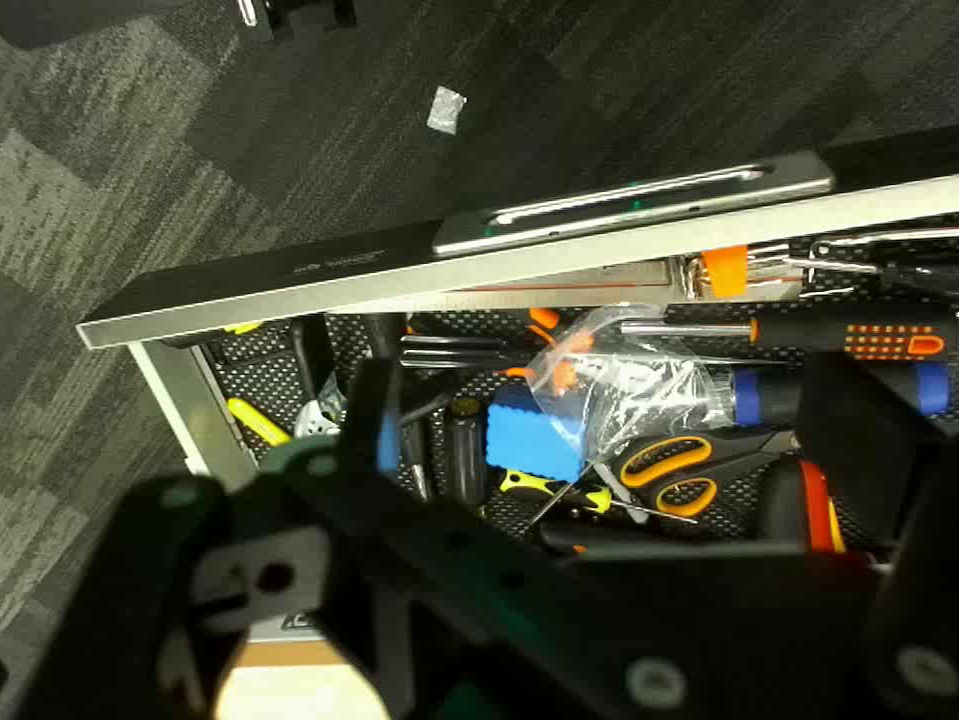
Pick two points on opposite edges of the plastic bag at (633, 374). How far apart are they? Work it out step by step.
True span ≈ 10.0 cm
Opposite edges: (537, 402), (694, 358)
Apparent span = √((694 - 537)² + (402 - 358)²) = 163 px
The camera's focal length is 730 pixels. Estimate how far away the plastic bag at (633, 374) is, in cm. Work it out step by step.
Distance = focal length · true span / apparent span = 730 · 10.0 / 163 = 44.8 cm
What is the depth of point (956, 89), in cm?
102.8
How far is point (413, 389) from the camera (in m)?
0.472
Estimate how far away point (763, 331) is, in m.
0.429
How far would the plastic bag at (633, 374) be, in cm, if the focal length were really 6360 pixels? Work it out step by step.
Distance = focal length · true span / apparent span = 6360 · 10.0 / 163 = 390.2 cm
